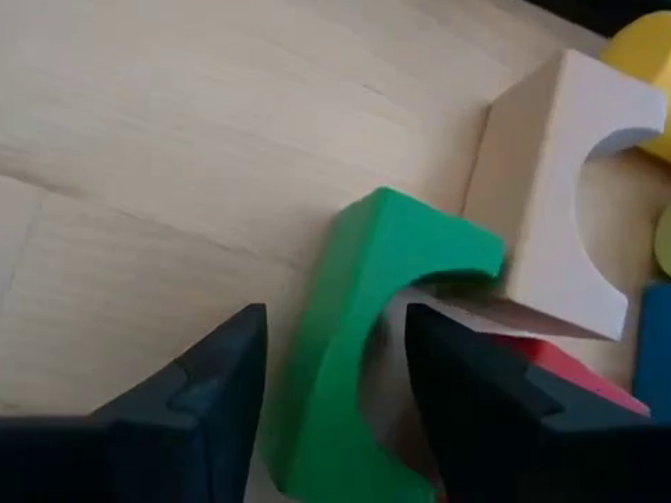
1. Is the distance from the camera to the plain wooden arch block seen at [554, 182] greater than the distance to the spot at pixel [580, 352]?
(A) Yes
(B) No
B
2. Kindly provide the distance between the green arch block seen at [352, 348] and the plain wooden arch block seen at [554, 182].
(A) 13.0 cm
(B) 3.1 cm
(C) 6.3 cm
C
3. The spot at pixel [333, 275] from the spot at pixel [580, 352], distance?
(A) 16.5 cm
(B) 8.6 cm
B
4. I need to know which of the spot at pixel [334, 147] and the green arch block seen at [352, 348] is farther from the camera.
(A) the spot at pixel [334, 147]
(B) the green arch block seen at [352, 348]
A
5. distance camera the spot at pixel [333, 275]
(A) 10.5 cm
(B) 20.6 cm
A
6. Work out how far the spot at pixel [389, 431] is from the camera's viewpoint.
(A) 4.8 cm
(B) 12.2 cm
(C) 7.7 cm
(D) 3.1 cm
B
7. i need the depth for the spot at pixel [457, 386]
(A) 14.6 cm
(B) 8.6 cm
B
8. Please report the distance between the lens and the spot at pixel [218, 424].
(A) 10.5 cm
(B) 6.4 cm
B
